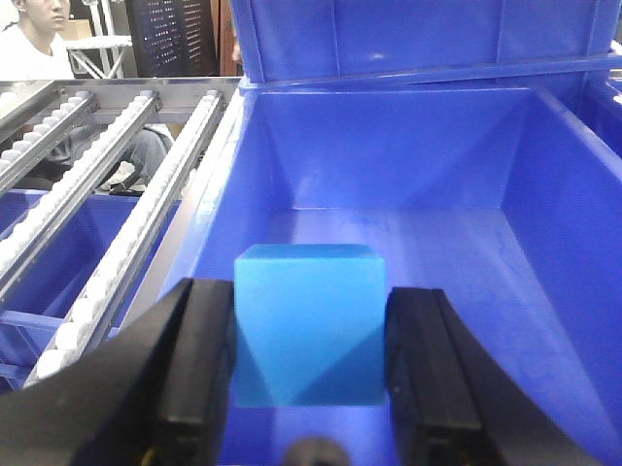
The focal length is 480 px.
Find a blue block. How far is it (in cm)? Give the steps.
Location: (306, 324)
Opposite edges: (310, 245), (310, 405)
Span in the image = 405 - 245 = 160 px
True span ≈ 3.8 cm
Distance from the camera = focal length · true span / span in the image = 480 · 3.8 / 160 = 11.4 cm
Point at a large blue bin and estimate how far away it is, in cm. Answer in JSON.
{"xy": [408, 164], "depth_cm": 61.1}
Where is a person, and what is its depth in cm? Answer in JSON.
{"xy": [35, 35], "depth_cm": 174.9}
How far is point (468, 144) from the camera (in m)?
0.591
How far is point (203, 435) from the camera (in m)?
0.079
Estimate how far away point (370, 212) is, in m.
0.644
